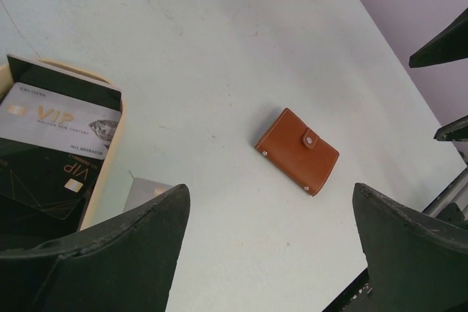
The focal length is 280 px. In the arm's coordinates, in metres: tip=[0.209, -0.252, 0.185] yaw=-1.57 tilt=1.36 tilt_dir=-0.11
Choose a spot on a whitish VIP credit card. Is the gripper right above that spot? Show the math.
Whitish VIP credit card: pixel (45, 119)
Spot straight below the gripper: (192, 241)
Offset right in the image ≈ -0.148 m
Offset up in the image ≈ 0.087 m
Image right, in the arm's axes = (cos(yaw), sin(yaw)) = (cos(-1.57), sin(-1.57)) = (0.001, -1.000)
Image up, in the arm's axes = (-sin(yaw), cos(yaw)) = (1.000, 0.001)
Move = offset right · image right + offset up · image up = -0.148 · (0.001, -1.000) + 0.087 · (1.000, 0.001) = (0.087, 0.148) m
Goal = tip + move = (0.209, -0.252) + (0.087, 0.148) = (0.296, -0.104) m
Distance to move = √(0.087² + 0.148²) = 0.172 m
Lined up (within 0.02 m)? 0.172 ≥ 0.02, so no
